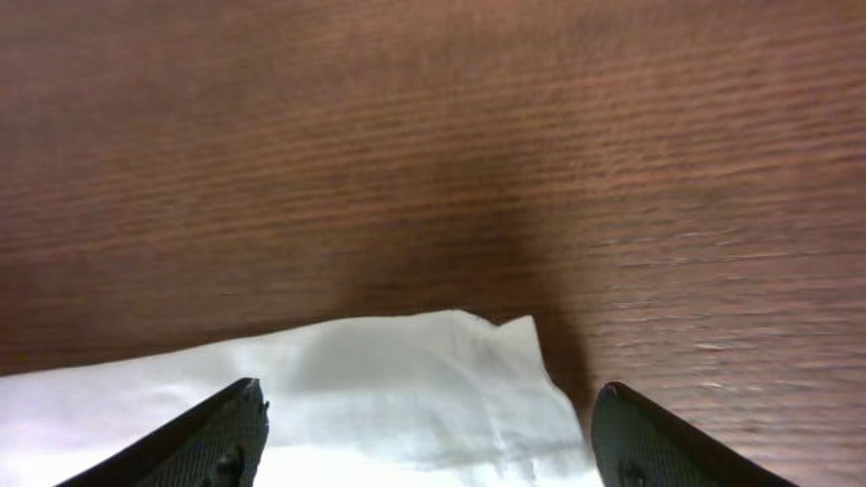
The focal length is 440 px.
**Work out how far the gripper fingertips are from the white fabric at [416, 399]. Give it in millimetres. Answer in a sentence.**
From the end effector fingertips to the white fabric it is 18 millimeters.

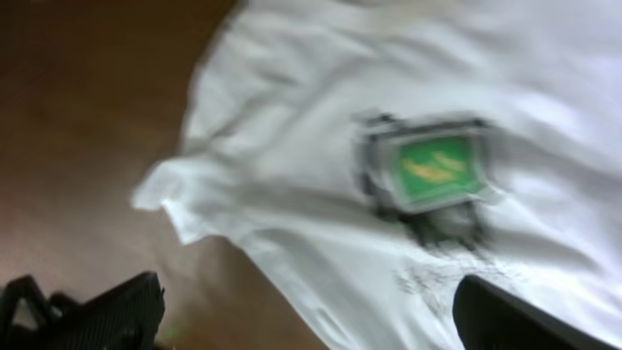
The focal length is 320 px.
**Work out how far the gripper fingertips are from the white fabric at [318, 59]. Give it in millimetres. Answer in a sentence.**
From the end effector fingertips to the white fabric it is 238 millimeters.

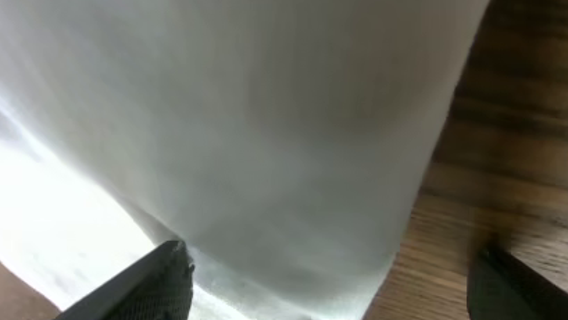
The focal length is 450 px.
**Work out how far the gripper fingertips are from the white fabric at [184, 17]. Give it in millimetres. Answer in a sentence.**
From the end effector fingertips to the white fabric it is 59 millimeters.

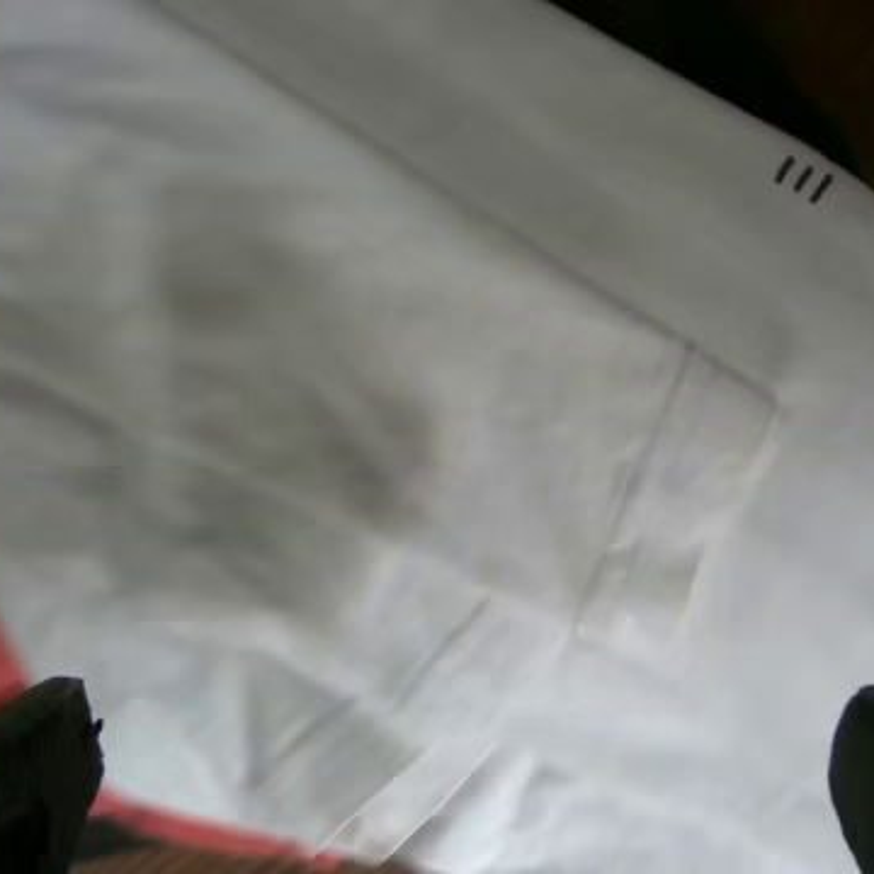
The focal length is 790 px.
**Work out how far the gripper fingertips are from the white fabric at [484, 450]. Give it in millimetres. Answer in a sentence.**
From the end effector fingertips to the white fabric it is 104 millimeters.

